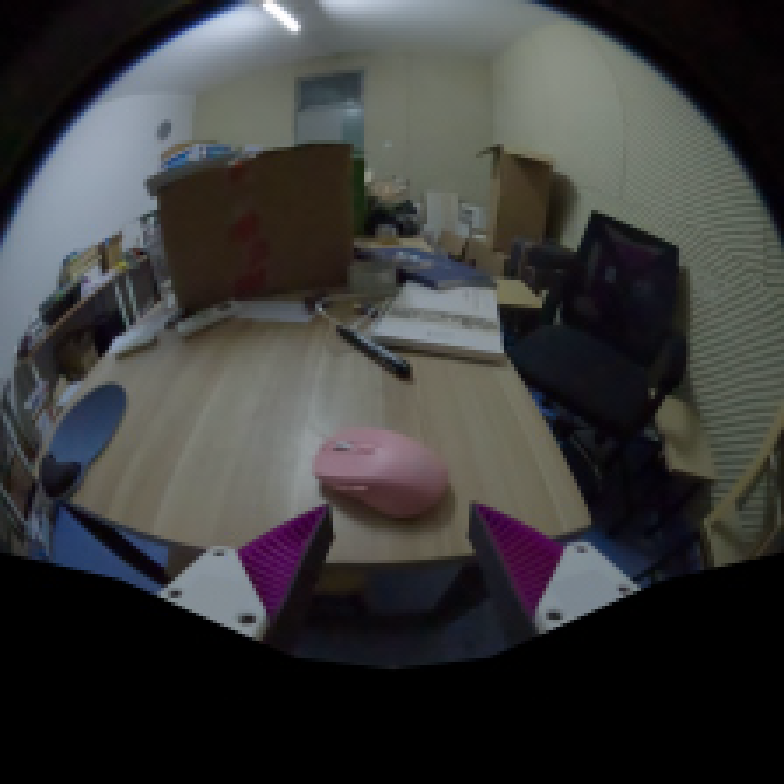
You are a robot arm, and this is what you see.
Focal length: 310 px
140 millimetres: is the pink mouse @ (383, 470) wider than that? No
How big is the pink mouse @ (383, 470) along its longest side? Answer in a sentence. The overall length of the pink mouse @ (383, 470) works out to 106 millimetres.
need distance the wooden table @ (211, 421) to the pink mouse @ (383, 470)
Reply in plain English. Straight-line distance, the wooden table @ (211, 421) to the pink mouse @ (383, 470): 214 millimetres.
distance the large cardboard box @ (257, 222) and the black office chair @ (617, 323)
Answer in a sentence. The straight-line distance between the large cardboard box @ (257, 222) and the black office chair @ (617, 323) is 1227 millimetres.
